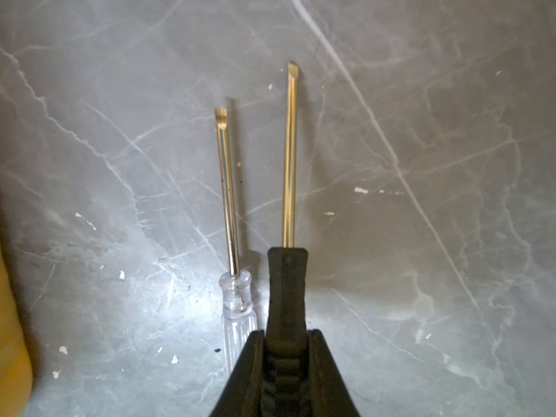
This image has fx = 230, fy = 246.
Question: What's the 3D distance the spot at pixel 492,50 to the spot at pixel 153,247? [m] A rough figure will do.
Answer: 0.17 meters

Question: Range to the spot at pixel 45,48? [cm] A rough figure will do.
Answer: 10 centimeters

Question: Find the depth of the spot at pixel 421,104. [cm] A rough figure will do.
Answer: 10 centimeters

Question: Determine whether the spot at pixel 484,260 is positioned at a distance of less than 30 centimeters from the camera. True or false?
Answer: True

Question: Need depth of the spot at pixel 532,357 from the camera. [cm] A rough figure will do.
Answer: 12 centimeters

